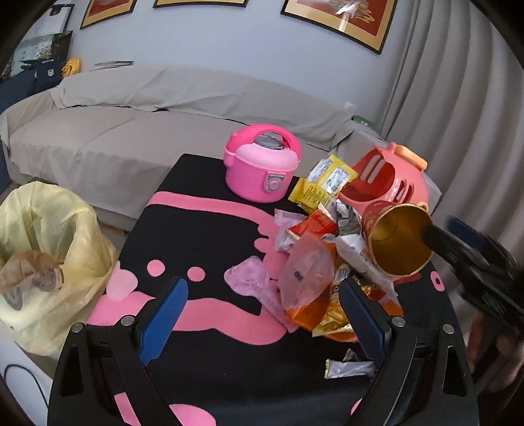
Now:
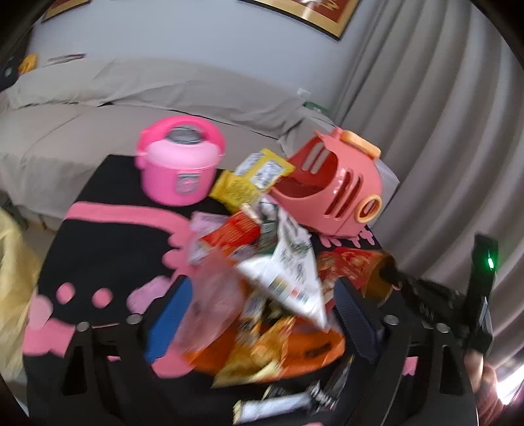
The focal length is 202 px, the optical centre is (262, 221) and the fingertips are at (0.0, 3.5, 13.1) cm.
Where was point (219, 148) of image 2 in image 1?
[297, 155]
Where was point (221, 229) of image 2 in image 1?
[305, 222]
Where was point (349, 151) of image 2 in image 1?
[402, 163]
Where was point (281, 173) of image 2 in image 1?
[346, 180]
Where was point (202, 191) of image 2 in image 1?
[283, 192]
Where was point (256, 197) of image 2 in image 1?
[328, 200]
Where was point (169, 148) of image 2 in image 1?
[258, 151]
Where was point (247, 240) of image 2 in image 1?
[328, 230]
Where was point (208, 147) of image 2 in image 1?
[289, 154]
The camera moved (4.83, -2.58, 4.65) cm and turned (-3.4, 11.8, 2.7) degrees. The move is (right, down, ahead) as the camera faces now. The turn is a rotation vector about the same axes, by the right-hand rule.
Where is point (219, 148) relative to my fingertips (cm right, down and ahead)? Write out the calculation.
Match in image 1: (297, 155)
Lens distortion: too large to triangulate
Estimated depth ≈ 27.0 cm
Right of the camera ≈ -6.2 cm
Down from the camera ≈ -10.5 cm
From the fingertips = (right, down, depth) − fingertips = (-6.2, -10.5, 27.0) − (0.0, 3.5, 13.1) = (-6.2, -14.0, 13.9) cm
Would the fingertips close on that exact spot? no
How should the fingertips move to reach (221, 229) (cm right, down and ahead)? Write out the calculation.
Match in image 1: (305, 222)
Lens distortion: small
Without the rotation = (305, 222) rotated by (3.4, -11.8, -2.7) degrees = (263, 209)
Shift in x = 263 − 221 = 42 px
Pixels from centre = 263 − 262 = 1 px
Depth = (focal length × move right − pixels from centre × move ahead) / shift = (202 × 4.83 − 1 × 4.65) / 42 = (975.66 − 4.65) / 42 = 971.01 / 42 = 23.1 cm
Right of the camera = (x − centre x) × depth / focal length = (221 − 262) × 23.1 / 202 = -4.7 cm
Down from the camera = (y − centre y) × depth / focal length = (229 − 221) × 23.1 / 202 = 0.9 cm
From the fingertips = (right, down, depth) − fingertips = (-4.7, 0.9, 23.1) − (0.0, 3.5, 13.1) = (-4.7, -2.6, 10.0) cm
Would the fingertips close on that exact spot? no
